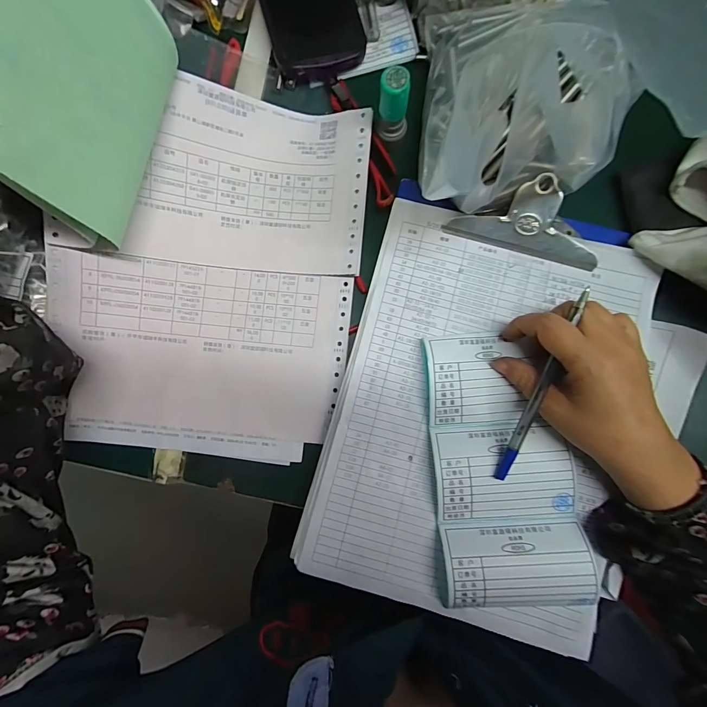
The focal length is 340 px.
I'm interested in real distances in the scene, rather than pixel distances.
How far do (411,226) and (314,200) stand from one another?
0.085 metres

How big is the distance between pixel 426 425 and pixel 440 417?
0.013 metres

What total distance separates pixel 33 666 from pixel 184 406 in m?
0.160

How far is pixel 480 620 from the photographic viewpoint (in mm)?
244

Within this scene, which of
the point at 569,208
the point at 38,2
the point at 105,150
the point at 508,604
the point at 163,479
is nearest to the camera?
the point at 38,2

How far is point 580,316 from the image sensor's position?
22.6 centimetres

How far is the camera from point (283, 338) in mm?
285

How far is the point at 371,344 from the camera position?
0.263 metres

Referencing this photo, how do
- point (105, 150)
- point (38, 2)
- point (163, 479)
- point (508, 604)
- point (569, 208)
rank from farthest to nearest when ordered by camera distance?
point (569, 208)
point (163, 479)
point (508, 604)
point (105, 150)
point (38, 2)

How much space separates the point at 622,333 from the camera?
0.753ft

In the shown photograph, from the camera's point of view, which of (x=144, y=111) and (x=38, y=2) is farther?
(x=144, y=111)

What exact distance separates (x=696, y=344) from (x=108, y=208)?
408 mm

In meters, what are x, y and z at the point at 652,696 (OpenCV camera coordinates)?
(0.301, 0.345, 0.346)

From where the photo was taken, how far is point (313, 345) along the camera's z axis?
282 mm

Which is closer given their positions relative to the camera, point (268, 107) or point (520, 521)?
point (520, 521)

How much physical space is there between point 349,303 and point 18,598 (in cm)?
27.7

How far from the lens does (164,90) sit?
0.784 feet

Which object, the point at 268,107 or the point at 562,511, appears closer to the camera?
the point at 562,511

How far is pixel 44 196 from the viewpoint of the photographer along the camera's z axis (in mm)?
190

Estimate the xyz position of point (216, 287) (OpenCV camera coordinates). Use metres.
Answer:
(-0.116, -0.056, 0.291)

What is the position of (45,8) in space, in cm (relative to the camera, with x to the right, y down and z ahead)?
(-14.8, -16.6, 16.5)

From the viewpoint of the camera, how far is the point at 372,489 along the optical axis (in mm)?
256

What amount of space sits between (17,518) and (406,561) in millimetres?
247
